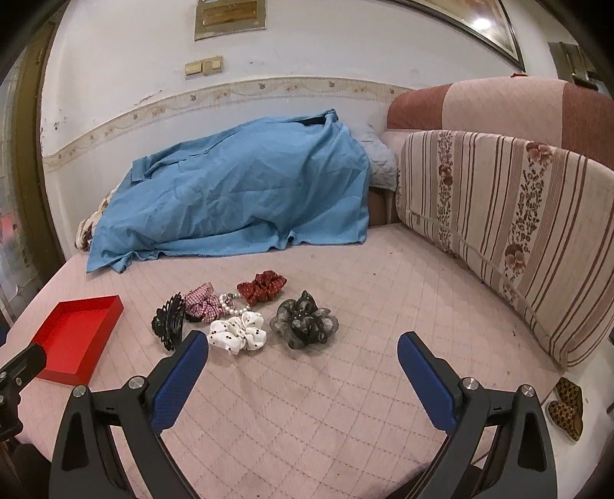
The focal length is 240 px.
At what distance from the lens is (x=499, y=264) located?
0.350 metres

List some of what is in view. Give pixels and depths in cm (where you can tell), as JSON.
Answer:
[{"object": "white dotted scrunchie", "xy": [238, 332], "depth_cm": 34.4}, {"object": "blue cloth", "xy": [230, 192], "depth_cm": 63.3}, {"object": "grey sheer scrunchie", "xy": [305, 324], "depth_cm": 32.7}, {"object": "pearl bracelet", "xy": [230, 305]}, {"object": "striped floral cushion", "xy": [510, 230]}, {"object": "empty red tray", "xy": [111, 321], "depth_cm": 36.0}]

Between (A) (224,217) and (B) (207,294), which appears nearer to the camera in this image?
(B) (207,294)

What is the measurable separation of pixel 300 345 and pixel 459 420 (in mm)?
287

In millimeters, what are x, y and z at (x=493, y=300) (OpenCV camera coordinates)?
(402, 73, 375)

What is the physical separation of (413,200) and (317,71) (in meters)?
0.710

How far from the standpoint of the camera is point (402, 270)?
518 mm

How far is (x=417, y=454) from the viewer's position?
177mm

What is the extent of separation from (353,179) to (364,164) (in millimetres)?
63

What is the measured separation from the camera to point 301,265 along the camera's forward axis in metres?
0.566

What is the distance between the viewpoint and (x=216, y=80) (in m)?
0.721

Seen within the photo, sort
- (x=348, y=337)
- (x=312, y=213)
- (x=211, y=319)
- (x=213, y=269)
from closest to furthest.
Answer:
(x=348, y=337) → (x=211, y=319) → (x=213, y=269) → (x=312, y=213)

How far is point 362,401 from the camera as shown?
0.822ft

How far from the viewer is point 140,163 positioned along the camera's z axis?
2.556ft

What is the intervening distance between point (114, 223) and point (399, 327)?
0.891m

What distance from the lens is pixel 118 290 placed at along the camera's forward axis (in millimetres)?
485

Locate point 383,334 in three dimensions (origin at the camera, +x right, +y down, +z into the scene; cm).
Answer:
(12.8, 10.9, 35.0)

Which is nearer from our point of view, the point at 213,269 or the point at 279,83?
the point at 213,269
